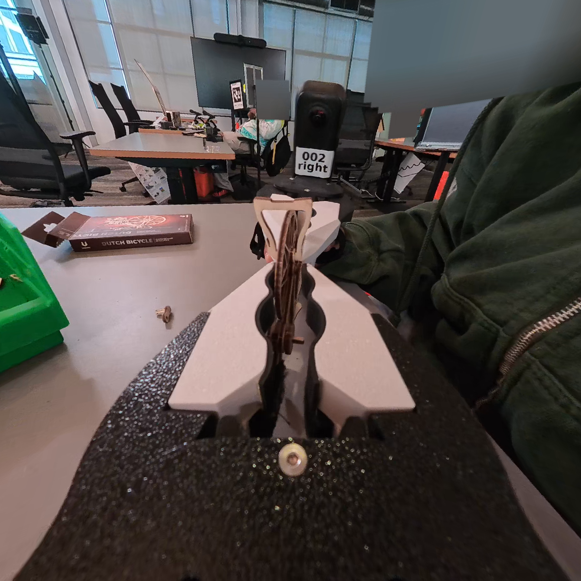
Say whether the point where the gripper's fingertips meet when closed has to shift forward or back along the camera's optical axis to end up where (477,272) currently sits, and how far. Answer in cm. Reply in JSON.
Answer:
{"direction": "forward", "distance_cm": 2.5}

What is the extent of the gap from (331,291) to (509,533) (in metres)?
0.080

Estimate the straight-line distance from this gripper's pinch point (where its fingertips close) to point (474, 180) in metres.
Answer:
0.208

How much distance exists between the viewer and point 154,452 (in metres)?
0.054

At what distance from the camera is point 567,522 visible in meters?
0.135

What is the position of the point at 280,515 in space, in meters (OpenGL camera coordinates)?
(-0.002, -0.039, -0.043)

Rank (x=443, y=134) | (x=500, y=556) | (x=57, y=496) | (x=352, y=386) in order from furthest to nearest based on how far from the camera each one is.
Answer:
(x=443, y=134), (x=57, y=496), (x=352, y=386), (x=500, y=556)

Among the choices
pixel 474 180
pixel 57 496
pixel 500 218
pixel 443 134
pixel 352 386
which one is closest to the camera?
pixel 352 386

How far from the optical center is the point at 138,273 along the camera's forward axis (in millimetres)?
312

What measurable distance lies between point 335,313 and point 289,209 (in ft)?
0.211

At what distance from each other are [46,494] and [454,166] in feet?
1.288

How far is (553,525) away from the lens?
0.134 metres

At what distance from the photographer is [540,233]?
148 millimetres

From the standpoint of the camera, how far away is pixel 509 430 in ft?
0.527

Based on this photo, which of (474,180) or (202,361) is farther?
(474,180)

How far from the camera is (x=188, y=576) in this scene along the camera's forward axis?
3.7 centimetres

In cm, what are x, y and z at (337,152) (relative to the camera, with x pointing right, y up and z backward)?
(49.5, 144.6, -254.5)

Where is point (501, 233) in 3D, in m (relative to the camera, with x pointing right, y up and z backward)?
(0.149, 0.040, -0.172)

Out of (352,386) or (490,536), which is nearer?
(490,536)

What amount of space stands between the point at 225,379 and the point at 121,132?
3538mm

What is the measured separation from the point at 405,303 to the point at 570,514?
20.7 centimetres

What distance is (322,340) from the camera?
8.3 centimetres

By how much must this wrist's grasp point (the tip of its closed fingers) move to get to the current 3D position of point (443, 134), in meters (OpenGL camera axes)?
(0.439, 0.431, -0.546)

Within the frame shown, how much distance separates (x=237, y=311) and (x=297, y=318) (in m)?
0.169

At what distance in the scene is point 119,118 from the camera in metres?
2.610

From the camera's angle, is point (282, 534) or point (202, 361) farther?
point (202, 361)

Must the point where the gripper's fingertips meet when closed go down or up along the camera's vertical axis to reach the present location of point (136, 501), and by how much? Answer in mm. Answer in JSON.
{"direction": "down", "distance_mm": 53}
